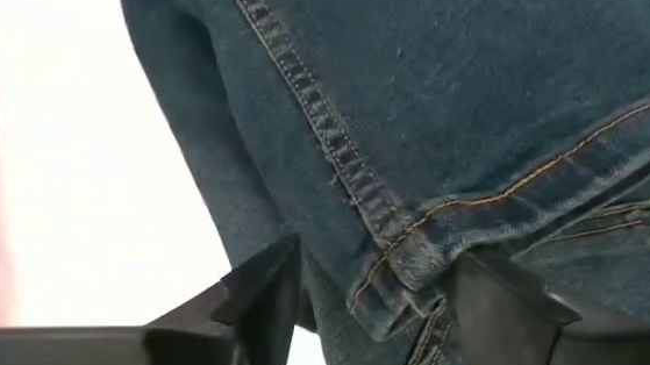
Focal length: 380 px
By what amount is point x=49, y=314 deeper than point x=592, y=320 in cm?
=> Something like 22.5 cm.
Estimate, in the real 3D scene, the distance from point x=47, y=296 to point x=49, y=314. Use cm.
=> Roughly 1.3 cm.
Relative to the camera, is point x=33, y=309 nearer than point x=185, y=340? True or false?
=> False
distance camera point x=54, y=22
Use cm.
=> Close to 29.2 cm.
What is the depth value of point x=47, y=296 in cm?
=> Estimated at 28.4 cm.
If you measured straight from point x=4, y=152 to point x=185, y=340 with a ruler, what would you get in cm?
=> I get 35.6 cm.
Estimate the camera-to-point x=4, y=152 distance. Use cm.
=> Close to 30.2 cm.
